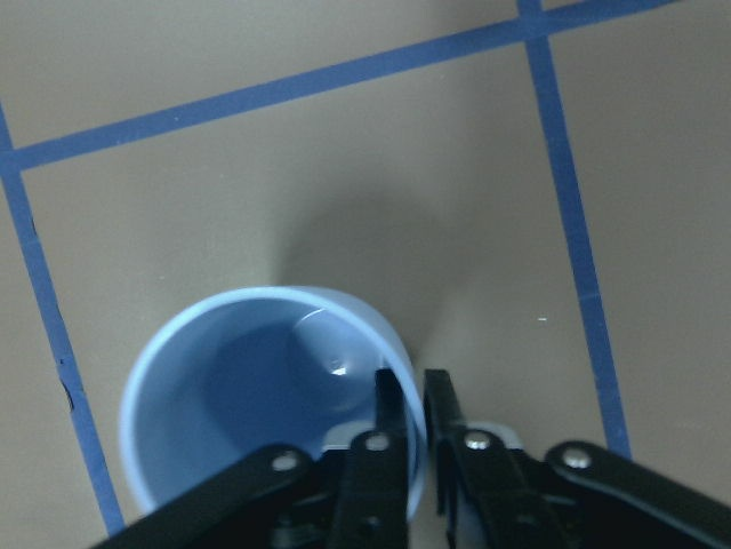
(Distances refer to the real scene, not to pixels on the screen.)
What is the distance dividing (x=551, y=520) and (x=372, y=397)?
15.0 centimetres

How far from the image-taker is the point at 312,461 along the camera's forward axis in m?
0.110

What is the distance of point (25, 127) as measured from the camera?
236 millimetres

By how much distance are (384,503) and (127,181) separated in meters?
0.203

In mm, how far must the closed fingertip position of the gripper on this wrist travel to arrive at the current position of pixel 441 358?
86

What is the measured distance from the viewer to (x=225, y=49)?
0.229m

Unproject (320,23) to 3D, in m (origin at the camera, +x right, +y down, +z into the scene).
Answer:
(-0.023, -0.105, 0.226)

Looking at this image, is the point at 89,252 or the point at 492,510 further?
the point at 89,252

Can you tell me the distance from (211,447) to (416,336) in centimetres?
10.3

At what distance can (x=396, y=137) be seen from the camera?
0.230 m

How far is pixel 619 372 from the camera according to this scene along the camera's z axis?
24.0 cm

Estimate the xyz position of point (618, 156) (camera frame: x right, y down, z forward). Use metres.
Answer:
(0.104, -0.050, 0.228)

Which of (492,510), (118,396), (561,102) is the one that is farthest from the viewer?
(118,396)

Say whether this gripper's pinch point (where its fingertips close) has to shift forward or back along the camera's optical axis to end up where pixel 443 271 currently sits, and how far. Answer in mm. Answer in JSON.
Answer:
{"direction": "forward", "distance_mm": 78}

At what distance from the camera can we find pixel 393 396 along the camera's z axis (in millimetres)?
139

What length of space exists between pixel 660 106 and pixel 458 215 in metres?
0.096

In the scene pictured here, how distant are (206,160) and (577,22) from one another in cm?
16.8

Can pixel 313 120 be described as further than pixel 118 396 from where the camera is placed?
No

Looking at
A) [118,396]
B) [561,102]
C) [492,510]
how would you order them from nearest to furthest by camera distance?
[492,510], [561,102], [118,396]

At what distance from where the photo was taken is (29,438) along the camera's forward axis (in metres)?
0.256

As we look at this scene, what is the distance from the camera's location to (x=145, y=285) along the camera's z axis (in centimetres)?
24.4

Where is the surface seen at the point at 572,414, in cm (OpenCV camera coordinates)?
(9.0, 6.5, 24.3)

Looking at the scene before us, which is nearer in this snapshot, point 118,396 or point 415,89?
point 415,89

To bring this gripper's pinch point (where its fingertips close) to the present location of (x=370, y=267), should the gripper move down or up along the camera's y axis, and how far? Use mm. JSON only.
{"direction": "up", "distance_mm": 41}

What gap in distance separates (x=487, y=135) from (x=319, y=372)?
0.126 metres

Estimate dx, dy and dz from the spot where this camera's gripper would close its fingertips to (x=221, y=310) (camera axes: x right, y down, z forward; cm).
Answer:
(-6.0, -2.7, 0.8)

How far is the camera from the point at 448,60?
0.225 meters
